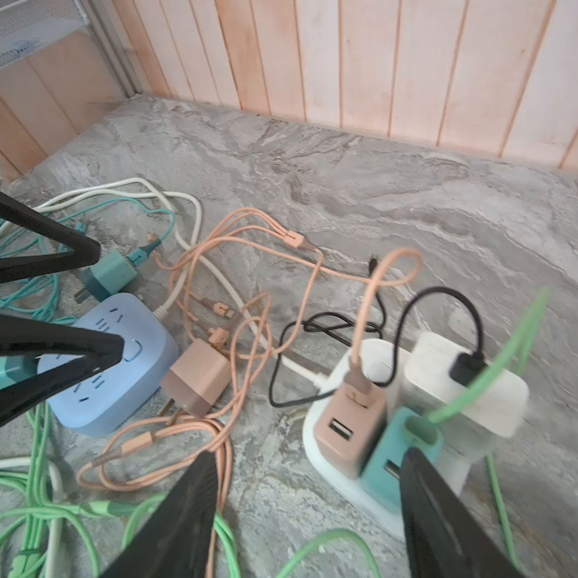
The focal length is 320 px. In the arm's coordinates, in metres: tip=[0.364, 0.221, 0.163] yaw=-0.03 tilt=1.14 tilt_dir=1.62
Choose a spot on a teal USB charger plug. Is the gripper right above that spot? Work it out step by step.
Teal USB charger plug: at (387, 463)
Spot straight below the gripper: (337, 516)
Offset right in the image ~ 0.031 m
Offset up in the image ~ 0.014 m
Image right, in the arm's axes = (cos(yaw), sin(yaw)) = (cos(-0.03), sin(-0.03)) = (1.000, -0.030)
Image up, in the arm's axes = (-sin(yaw), cos(yaw)) = (0.030, 1.000)
Move = offset right * image right + offset up * image up = 0.031 * (1.000, -0.030) + 0.014 * (0.030, 1.000) = (0.031, 0.013) m
Target = tip + move = (0.364, 0.221) + (0.031, 0.013) = (0.395, 0.234) m
Length of the move = sqrt(0.031**2 + 0.013**2) = 0.034 m
Lined up (within 0.02 m)? 0.034 >= 0.02, so no
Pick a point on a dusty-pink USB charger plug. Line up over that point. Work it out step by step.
Dusty-pink USB charger plug: at (346, 429)
Spot straight below the gripper: (337, 516)
Offset right in the image ~ 0.012 m
Offset up in the image ~ 0.028 m
Image right, in the arm's axes = (cos(yaw), sin(yaw)) = (cos(-0.03), sin(-0.03)) = (1.000, -0.030)
Image up, in the arm's axes = (-sin(yaw), cos(yaw)) = (0.030, 1.000)
Move = offset right * image right + offset up * image up = 0.012 * (1.000, -0.030) + 0.028 * (0.030, 1.000) = (0.013, 0.028) m
Target = tip + move = (0.364, 0.221) + (0.013, 0.028) = (0.377, 0.249) m
Length of the move = sqrt(0.013**2 + 0.028**2) = 0.031 m
Lined up to begin with (within 0.02 m)? 0.031 >= 0.02, so no
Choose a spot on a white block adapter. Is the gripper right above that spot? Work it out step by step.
White block adapter: at (497, 404)
Spot straight below the gripper: (337, 516)
Offset right in the image ~ 0.085 m
Offset up in the image ~ 0.034 m
Image right, in the arm's axes = (cos(yaw), sin(yaw)) = (cos(-0.03), sin(-0.03)) = (1.000, -0.030)
Image up, in the arm's axes = (-sin(yaw), cos(yaw)) = (0.030, 1.000)
Move = offset right * image right + offset up * image up = 0.085 * (1.000, -0.030) + 0.034 * (0.030, 1.000) = (0.086, 0.031) m
Target = tip + move = (0.364, 0.221) + (0.086, 0.031) = (0.450, 0.252) m
Length of the move = sqrt(0.086**2 + 0.031**2) = 0.091 m
Lined up (within 0.02 m)? 0.091 >= 0.02, so no
